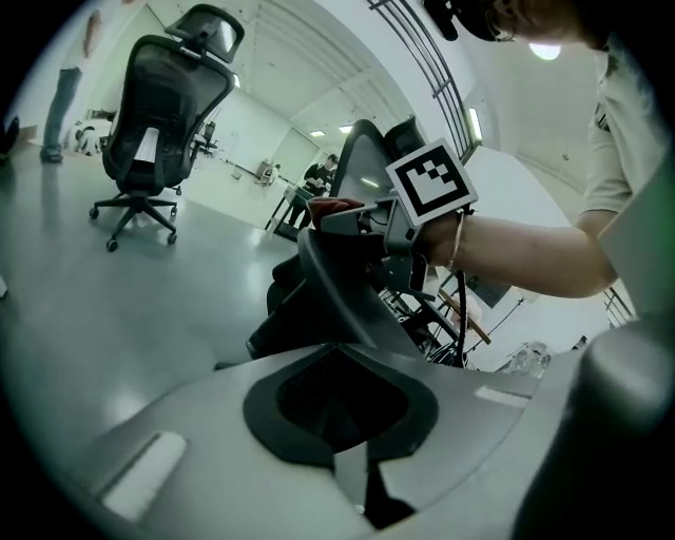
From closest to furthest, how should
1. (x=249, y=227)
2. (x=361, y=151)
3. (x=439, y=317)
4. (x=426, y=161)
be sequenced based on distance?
1. (x=426, y=161)
2. (x=361, y=151)
3. (x=439, y=317)
4. (x=249, y=227)

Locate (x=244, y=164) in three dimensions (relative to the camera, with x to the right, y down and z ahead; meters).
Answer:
(-3.299, -3.674, 4.586)

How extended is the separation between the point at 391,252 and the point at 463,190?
0.300ft

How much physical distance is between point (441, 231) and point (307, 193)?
6.451 feet

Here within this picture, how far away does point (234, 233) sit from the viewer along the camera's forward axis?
1.304 metres

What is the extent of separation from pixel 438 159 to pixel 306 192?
6.414 ft

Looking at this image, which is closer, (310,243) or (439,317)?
(310,243)

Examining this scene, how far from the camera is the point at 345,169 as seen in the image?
0.398m

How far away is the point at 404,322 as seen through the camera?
24.75 inches

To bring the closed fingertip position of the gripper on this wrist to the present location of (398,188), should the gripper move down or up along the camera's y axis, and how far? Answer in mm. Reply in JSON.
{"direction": "up", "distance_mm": 126}

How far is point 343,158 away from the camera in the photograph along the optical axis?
38.4 cm

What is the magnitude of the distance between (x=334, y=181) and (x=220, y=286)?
860mm

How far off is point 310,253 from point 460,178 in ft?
0.539

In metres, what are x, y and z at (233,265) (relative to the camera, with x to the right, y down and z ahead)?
(-0.731, -0.014, 1.007)

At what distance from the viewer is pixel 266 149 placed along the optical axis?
469.4 cm

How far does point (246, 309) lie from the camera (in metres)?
0.814

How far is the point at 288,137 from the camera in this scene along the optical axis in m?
4.791

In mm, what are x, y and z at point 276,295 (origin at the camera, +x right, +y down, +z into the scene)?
(-171, 81, 432)

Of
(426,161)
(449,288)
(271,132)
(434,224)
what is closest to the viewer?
(426,161)

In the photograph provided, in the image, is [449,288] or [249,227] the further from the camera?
[449,288]

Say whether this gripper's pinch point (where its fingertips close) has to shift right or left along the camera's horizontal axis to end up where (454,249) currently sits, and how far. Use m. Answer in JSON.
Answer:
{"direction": "right", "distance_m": 0.108}

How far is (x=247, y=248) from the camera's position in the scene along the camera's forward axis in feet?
4.154

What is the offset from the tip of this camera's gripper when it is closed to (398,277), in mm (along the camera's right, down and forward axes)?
(63, -41, 69)

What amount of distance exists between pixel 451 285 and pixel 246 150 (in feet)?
22.833

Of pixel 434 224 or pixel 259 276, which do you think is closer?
pixel 434 224

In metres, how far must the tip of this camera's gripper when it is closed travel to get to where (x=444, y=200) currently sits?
0.139

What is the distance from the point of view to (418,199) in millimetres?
126
